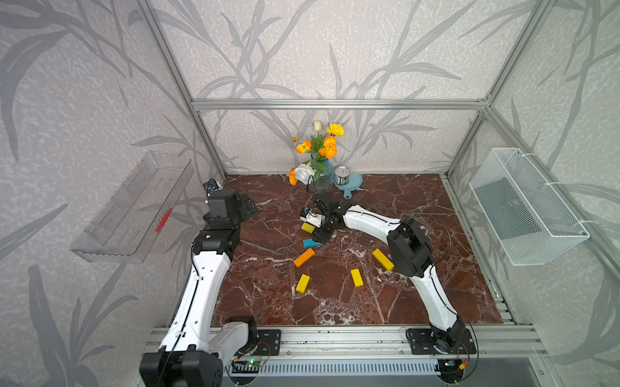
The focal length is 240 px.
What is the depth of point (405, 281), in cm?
88.0
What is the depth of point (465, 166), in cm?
115.6
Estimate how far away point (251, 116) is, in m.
1.027
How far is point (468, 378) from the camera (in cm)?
69.5
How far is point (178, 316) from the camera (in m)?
0.415
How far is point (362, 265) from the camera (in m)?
0.922
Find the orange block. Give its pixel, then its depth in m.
(302, 259), 0.931 m
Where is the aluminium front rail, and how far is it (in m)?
(505, 342), 0.768 m
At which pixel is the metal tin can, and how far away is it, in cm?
(342, 172), 116.2 cm
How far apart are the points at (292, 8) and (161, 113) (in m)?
0.559
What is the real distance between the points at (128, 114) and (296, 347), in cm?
86.0
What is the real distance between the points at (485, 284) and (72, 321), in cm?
121.0
